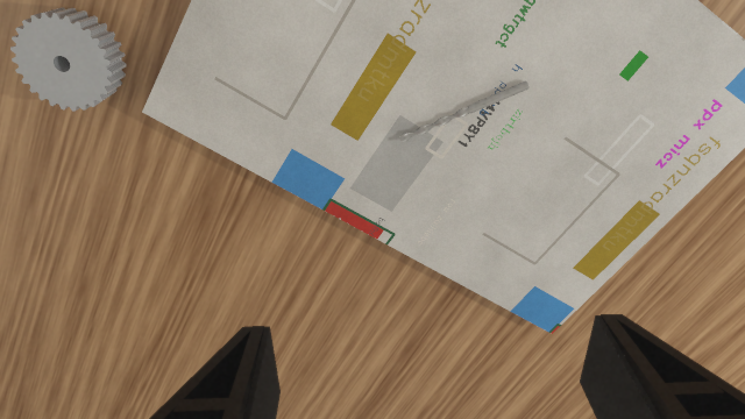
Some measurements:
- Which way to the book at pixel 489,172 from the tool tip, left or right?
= right
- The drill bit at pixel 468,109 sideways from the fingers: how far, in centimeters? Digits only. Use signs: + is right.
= 3.4
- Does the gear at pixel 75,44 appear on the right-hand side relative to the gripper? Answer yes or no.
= no
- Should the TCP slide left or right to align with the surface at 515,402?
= right
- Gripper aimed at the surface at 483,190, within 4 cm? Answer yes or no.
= no
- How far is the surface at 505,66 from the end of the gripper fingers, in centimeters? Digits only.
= 15.9
